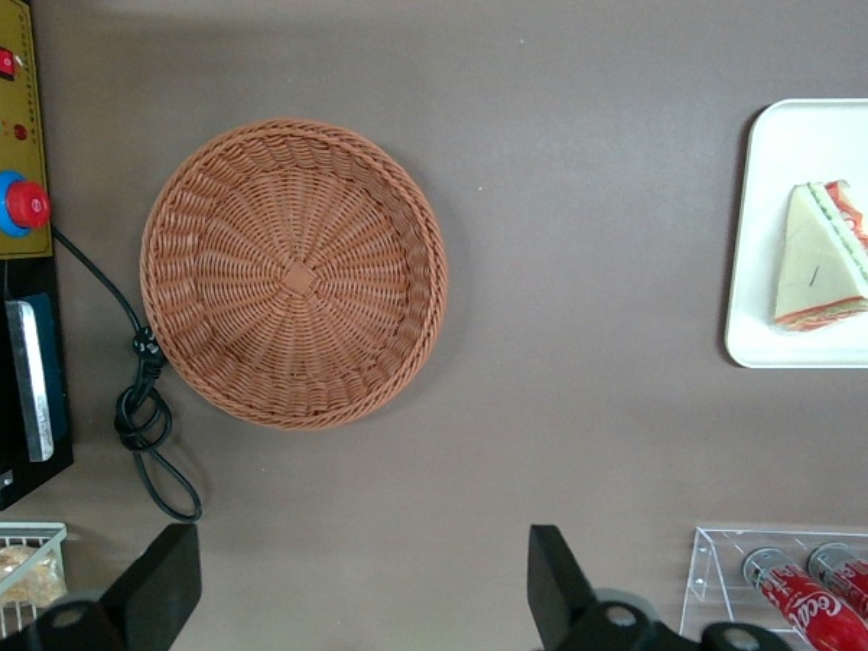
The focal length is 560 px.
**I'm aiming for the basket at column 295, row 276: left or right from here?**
Left

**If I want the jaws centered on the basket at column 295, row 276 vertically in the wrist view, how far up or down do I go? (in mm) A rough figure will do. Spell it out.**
Up sixty-two millimetres

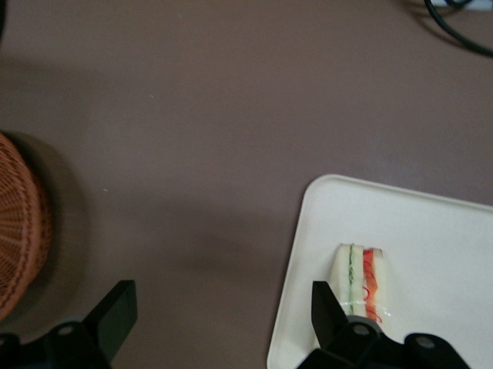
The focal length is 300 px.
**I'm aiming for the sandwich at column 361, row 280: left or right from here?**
Right

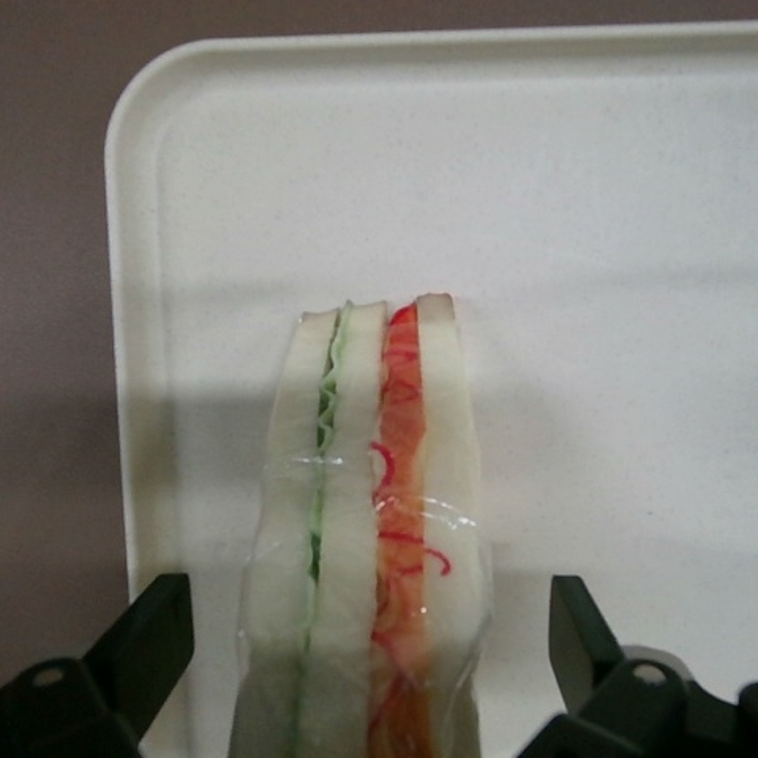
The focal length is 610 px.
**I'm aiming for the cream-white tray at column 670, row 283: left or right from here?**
Right

